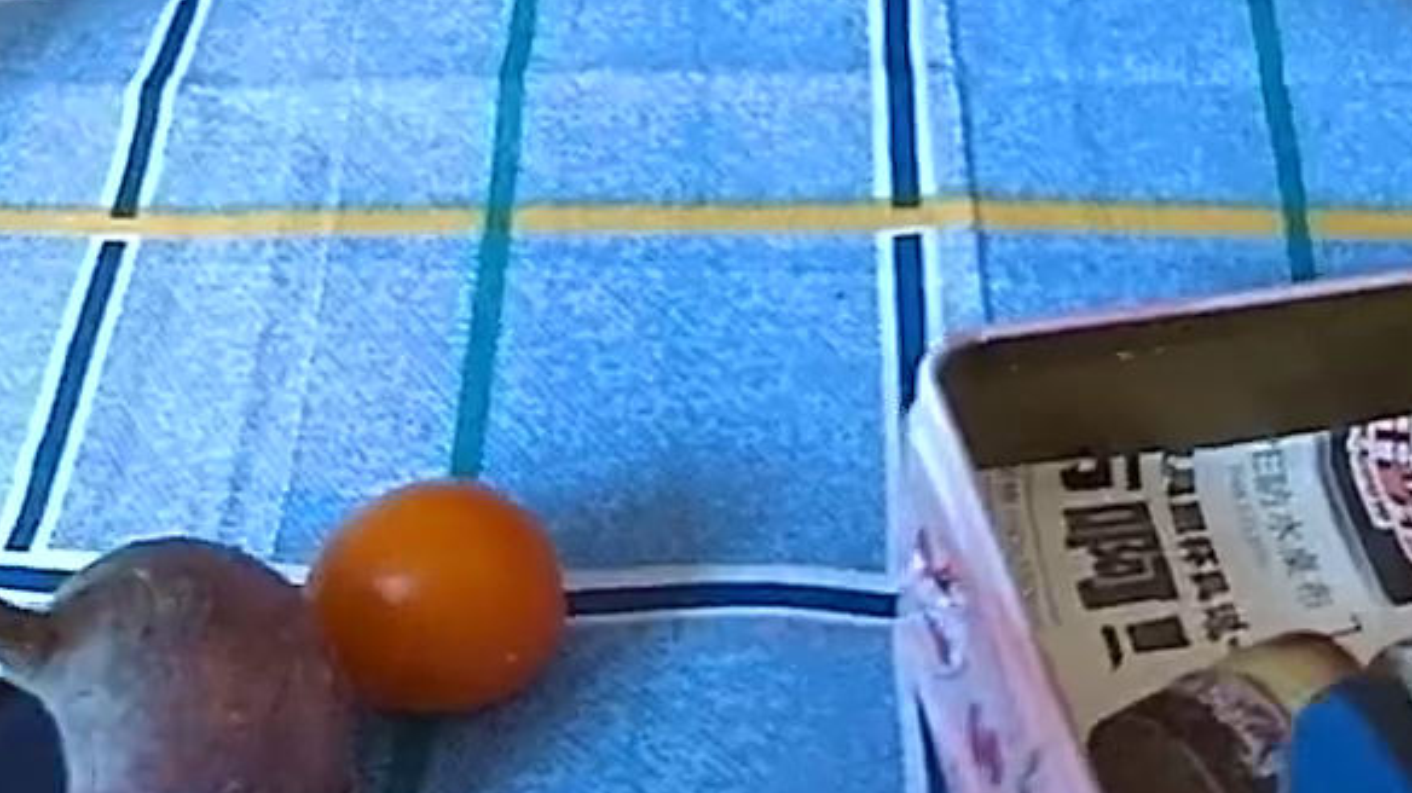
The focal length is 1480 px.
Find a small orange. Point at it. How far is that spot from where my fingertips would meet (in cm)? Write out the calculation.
Where the fingertips would meet: at (666, 653), depth ≈ 13.1 cm
Small orange: at (436, 583), depth ≈ 20.1 cm
Forward = object depth - fingertip depth = 20.1 - 13.1 = 7.0 cm
Right of the fingertips ≈ -3.2 cm
Down from the fingertips ≈ 0.9 cm
Straight-line distance = sqrt(forward^2 + right^2 + down^2) = sqrt(7.0^2 + (-3.2)^2 + 0.9^2) = 7.7 cm
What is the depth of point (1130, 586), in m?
0.21
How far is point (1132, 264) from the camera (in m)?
0.27
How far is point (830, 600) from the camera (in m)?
0.23
